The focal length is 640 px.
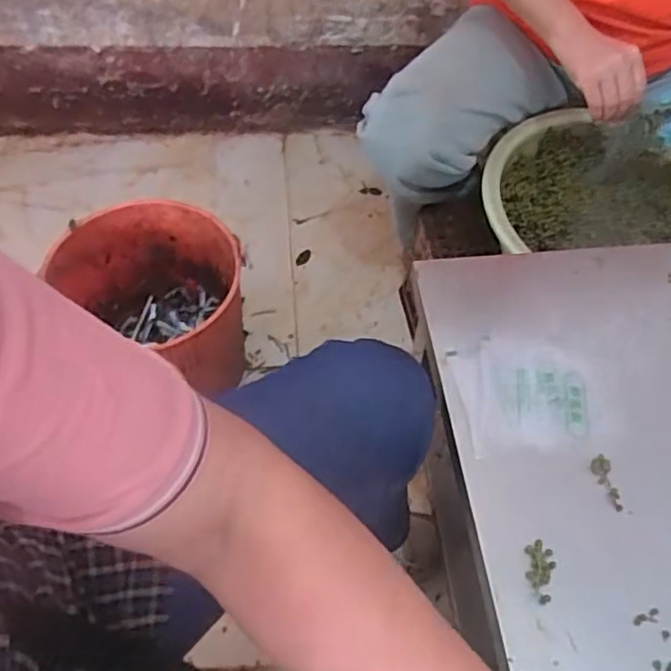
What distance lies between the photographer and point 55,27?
4.078 ft

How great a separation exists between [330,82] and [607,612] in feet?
4.023

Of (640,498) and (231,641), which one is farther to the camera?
(231,641)

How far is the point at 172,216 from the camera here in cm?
98.2

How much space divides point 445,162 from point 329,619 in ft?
2.078

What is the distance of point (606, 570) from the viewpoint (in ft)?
1.708

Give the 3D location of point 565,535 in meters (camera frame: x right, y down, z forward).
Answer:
(0.189, 0.163, 0.530)

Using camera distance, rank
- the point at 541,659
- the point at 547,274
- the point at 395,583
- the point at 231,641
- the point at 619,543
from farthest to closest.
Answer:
the point at 231,641
the point at 547,274
the point at 619,543
the point at 541,659
the point at 395,583

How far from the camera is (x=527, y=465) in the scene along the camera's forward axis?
555 millimetres

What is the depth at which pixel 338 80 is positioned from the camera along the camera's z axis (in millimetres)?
1415

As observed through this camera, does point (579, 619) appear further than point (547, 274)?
No

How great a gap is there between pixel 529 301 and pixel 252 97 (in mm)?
1006

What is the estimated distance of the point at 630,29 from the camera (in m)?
0.862

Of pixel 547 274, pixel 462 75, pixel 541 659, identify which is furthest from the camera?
pixel 462 75

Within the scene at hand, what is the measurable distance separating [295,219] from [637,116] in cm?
71.7

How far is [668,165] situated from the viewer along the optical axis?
955 millimetres

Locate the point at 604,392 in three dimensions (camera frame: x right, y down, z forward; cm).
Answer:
(25.4, 5.3, 59.5)

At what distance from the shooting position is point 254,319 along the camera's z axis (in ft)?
3.934

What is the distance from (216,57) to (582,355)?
104.1 cm

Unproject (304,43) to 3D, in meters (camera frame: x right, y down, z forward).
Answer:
(-0.066, -0.618, 1.323)

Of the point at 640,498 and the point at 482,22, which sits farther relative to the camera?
the point at 482,22

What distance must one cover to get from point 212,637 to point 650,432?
63.4cm

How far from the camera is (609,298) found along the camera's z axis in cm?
66.2
